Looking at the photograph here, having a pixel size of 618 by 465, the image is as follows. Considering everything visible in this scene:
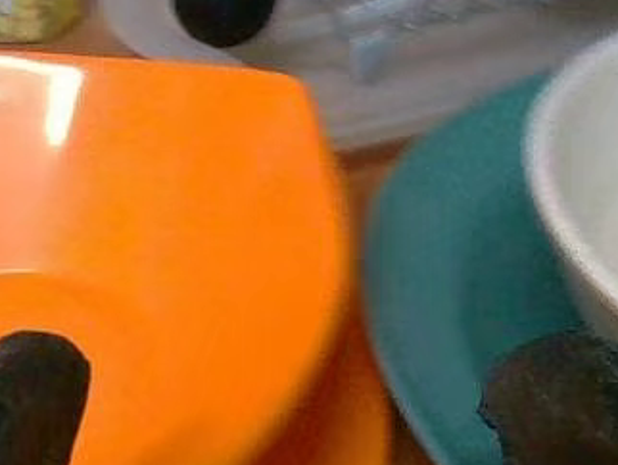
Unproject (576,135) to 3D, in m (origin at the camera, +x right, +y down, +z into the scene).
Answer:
(0.059, -0.021, 0.182)

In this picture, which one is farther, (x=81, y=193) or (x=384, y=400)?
(x=81, y=193)

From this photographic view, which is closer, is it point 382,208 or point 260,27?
point 382,208

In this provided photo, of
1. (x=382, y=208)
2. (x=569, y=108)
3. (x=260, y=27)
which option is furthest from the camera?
(x=260, y=27)

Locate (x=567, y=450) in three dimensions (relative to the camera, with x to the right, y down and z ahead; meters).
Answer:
(0.027, 0.023, 0.082)

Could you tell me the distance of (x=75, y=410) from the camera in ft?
0.306

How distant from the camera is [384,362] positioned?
16.8cm

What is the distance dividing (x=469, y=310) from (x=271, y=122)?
2.68 inches

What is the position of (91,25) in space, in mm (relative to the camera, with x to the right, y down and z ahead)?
(-120, -112, 419)

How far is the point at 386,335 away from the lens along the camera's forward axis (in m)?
0.175

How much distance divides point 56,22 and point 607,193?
318mm

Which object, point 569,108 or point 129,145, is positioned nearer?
point 569,108

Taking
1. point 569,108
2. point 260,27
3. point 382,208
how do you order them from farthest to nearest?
point 260,27
point 382,208
point 569,108

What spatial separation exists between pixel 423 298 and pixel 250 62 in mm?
166

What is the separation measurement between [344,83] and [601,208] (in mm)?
148

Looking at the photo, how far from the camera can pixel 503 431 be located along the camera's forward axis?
0.096m

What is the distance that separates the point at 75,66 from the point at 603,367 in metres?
0.189

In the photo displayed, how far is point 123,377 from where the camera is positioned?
19.3cm

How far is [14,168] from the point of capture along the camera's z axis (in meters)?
0.228

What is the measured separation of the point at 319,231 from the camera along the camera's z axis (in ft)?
0.539

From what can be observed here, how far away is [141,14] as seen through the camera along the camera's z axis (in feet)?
1.235

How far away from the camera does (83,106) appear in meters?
0.229

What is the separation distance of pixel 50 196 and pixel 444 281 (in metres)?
0.117
